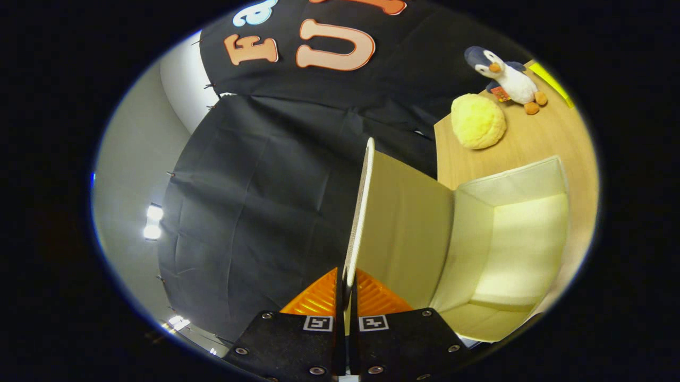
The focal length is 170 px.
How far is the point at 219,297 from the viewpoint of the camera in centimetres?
64.6

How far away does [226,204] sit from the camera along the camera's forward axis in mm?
735

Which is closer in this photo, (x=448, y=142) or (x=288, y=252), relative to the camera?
(x=448, y=142)

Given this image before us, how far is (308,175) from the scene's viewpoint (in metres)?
0.806

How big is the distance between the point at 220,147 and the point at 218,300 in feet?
3.396

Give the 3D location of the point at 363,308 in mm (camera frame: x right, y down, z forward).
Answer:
(11, 76, 84)

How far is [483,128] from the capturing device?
0.873ft

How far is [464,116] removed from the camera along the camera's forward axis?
29.4 centimetres

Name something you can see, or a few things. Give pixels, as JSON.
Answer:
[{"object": "storage box", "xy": [510, 249]}, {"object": "wooden table", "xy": [547, 140]}]

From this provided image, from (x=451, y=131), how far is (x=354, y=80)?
1.543 feet

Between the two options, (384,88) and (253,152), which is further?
(253,152)

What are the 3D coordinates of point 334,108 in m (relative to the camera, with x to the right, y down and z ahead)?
(-0.060, -0.536, 0.801)

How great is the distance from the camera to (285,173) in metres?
0.793

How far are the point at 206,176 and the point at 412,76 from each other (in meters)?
1.134

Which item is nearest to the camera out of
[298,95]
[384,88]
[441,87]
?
[441,87]

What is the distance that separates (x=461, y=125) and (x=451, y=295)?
411 mm

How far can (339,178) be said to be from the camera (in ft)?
2.706

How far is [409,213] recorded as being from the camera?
0.187 metres
